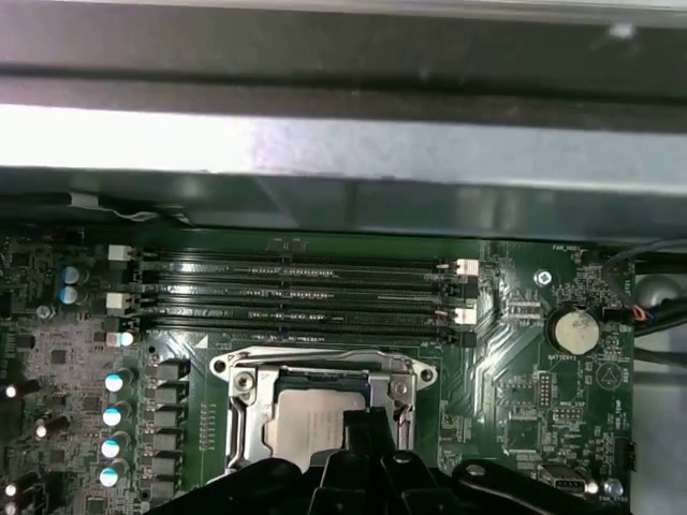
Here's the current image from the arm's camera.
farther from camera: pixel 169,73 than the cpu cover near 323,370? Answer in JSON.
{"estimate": false}
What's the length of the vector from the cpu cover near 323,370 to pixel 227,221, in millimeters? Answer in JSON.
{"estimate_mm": 77}
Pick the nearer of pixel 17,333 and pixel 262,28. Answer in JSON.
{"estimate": "pixel 262,28"}
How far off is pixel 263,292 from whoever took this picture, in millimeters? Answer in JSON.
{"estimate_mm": 193}
